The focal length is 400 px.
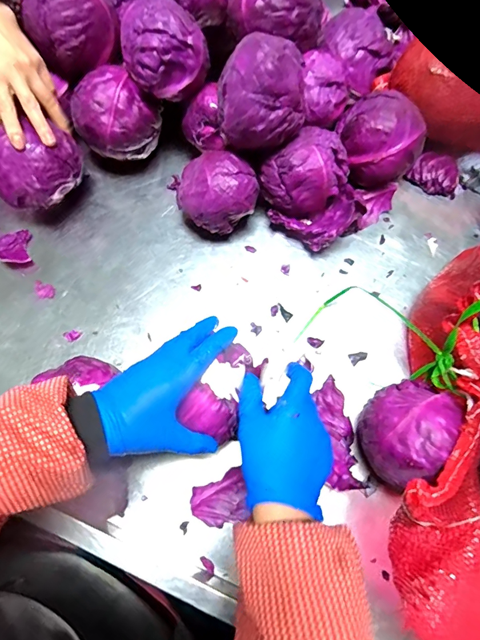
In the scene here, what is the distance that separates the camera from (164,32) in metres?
0.43

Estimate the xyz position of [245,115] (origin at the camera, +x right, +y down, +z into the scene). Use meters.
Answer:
(0.006, -0.218, 0.422)

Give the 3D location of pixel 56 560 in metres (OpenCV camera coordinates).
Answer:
(-0.162, 0.213, 0.349)

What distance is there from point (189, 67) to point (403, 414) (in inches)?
17.73

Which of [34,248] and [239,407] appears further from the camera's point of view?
[34,248]

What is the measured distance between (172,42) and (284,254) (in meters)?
0.28

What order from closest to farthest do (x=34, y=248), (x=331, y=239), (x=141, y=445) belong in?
(x=141, y=445) → (x=331, y=239) → (x=34, y=248)

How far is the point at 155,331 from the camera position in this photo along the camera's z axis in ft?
1.66

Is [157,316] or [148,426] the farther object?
[157,316]

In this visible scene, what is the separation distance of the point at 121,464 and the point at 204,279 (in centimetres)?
25.0

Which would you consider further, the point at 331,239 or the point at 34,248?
the point at 34,248

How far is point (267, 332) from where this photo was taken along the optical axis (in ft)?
1.64

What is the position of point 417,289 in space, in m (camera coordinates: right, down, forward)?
(0.229, -0.039, 0.510)

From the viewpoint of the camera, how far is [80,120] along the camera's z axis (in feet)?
1.68

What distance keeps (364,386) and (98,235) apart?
16.24 inches

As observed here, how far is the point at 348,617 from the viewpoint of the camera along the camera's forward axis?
0.26 m

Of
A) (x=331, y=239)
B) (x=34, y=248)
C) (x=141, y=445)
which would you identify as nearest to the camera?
(x=141, y=445)

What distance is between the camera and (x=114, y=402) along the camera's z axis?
0.34m

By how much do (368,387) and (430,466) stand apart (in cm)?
12.8

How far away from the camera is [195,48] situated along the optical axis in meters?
0.45

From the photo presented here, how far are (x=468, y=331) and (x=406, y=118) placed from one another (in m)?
0.26

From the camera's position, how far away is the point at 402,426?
36.8 cm

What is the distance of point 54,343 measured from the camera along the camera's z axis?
512mm
